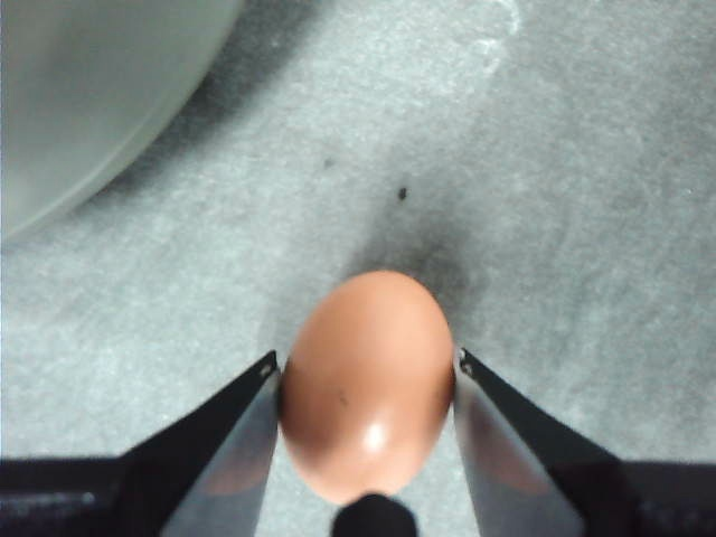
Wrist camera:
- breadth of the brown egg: 4 cm.
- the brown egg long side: 6 cm.
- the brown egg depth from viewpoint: 11 cm.
